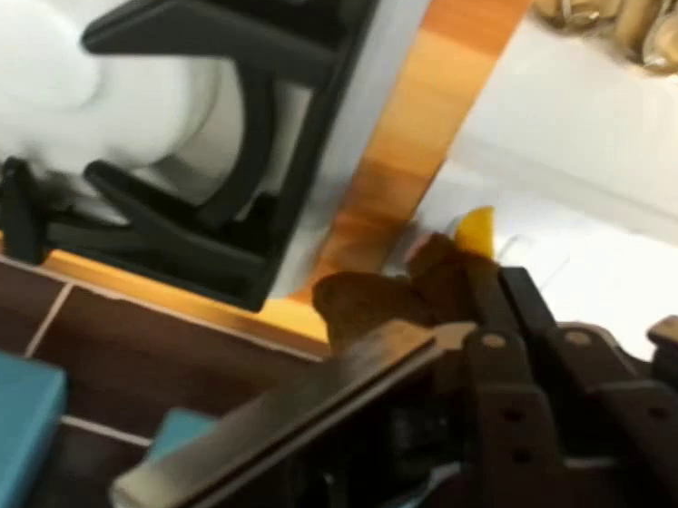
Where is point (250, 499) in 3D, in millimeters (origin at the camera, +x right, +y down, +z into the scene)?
(-11, 32, 89)

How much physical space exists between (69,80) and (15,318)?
11.3 centimetres

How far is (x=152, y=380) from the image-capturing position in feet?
0.773

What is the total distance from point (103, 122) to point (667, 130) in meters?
0.170

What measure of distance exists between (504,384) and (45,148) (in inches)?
5.10

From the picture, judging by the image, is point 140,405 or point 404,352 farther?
point 140,405

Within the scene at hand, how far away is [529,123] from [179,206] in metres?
0.101

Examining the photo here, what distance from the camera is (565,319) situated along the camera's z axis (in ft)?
0.670

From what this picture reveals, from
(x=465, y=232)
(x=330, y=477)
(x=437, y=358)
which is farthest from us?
(x=465, y=232)

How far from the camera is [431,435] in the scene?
0.403ft

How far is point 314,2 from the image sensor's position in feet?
0.419

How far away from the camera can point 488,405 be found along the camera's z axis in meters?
0.098

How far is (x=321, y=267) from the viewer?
219mm

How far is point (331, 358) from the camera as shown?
12.1cm

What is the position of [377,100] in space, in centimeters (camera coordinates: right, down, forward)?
(0.9, -3.6, 15.3)

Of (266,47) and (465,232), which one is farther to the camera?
(465,232)

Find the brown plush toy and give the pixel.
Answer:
(368, 303)

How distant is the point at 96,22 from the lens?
0.452ft
